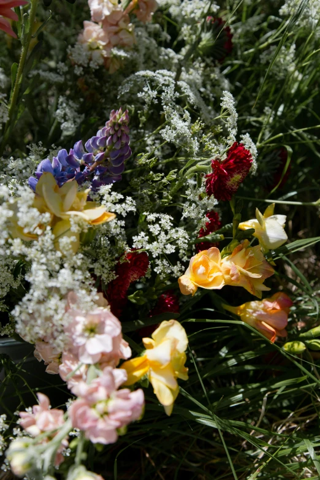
Operator: Is the pale yellow flower at (161, 363) more than 2cm wide, edge to edge?
Robot: Yes
Operator: Please tell me how long the pale yellow flower at (161, 363) is.
Robot: 5.4cm
Operator: how wide the purple lupine flower at (93, 156) is?
Robot: 3.3cm
